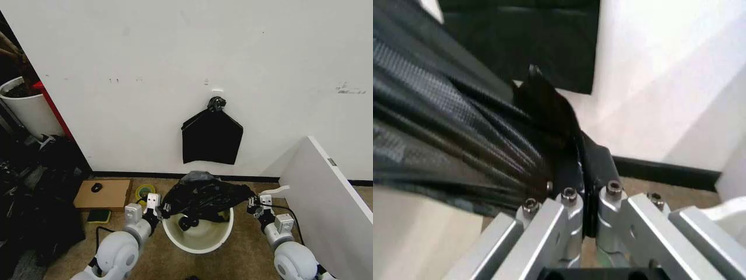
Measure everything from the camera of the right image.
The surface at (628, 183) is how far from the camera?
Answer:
50.9 cm
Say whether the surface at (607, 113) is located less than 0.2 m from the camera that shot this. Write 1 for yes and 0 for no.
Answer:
0
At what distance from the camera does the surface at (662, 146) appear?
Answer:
46.1 cm
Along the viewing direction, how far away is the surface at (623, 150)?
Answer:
49.0 cm
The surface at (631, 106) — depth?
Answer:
42.4 cm
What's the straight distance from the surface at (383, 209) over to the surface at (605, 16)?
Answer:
61.4 cm
